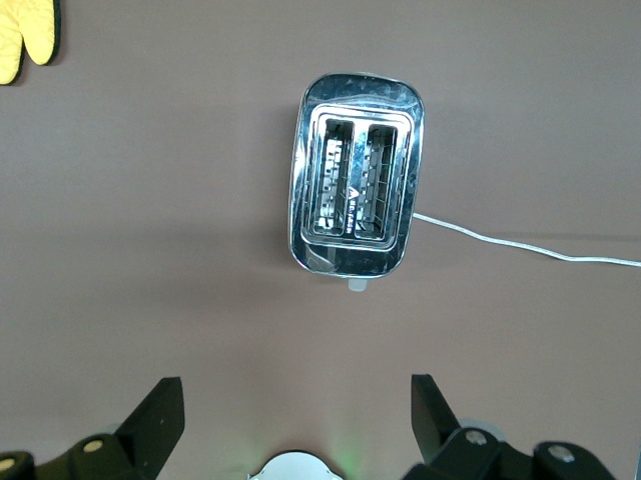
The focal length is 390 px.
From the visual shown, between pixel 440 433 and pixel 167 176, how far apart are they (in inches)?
24.85

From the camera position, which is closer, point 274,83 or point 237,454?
point 274,83

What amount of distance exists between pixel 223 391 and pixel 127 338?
20.0 centimetres

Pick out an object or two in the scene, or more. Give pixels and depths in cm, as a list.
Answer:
- toaster [357, 190]: 47.6 cm

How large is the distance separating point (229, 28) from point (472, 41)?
1.265 feet

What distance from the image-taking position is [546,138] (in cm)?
64.3

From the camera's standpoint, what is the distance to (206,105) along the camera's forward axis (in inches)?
24.70

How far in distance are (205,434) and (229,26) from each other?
0.72 m

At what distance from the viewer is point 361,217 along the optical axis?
518 millimetres

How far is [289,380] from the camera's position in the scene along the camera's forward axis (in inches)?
28.25

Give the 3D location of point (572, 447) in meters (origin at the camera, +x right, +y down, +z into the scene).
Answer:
(0.063, 0.052, 0.097)

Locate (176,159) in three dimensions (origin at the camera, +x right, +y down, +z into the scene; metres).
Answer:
(-0.243, -0.137, 0.642)

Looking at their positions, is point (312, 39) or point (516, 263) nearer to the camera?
point (312, 39)

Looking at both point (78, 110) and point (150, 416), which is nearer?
point (150, 416)

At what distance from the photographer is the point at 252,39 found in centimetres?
61.0

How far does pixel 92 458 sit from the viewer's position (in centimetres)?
9.9

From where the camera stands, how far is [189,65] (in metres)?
0.62

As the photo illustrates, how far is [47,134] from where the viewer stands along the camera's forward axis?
0.63 m
